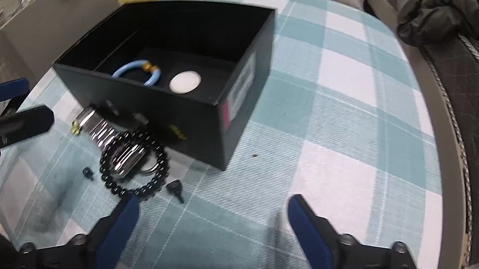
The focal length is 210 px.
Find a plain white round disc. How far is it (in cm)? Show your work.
Position in the image: (184, 82)
Endpoints: (169, 87), (200, 77)
Apparent span = √((200 − 169)² + (87 − 77)²) = 33 px
Physical span ≈ 3.2 cm
Distance from the camera = focal length × physical span ÷ apparent span = 210 × 3.2 ÷ 33 = 20.4 cm
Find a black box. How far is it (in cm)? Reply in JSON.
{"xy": [222, 41], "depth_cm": 19.1}
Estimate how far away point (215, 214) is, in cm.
13.6
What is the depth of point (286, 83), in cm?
19.3
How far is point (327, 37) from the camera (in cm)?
23.7
